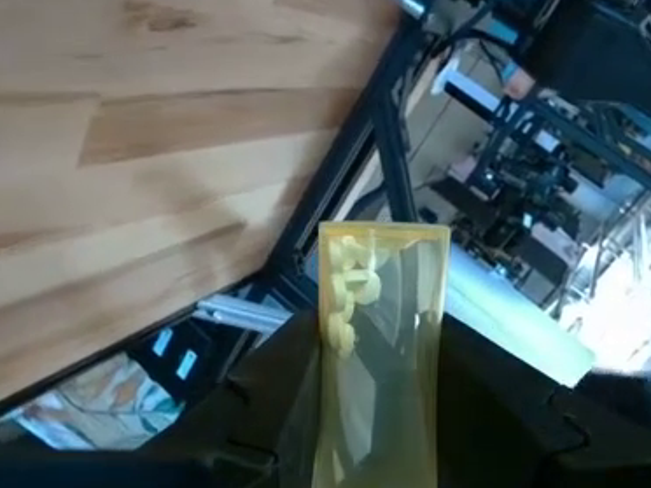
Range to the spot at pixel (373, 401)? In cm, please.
9.3 cm

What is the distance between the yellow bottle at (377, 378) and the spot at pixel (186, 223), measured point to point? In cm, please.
33.8 cm

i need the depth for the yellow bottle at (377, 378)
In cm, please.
9.3 cm

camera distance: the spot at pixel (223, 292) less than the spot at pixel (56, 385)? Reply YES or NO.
NO

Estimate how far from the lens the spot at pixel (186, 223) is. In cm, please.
41.1 cm

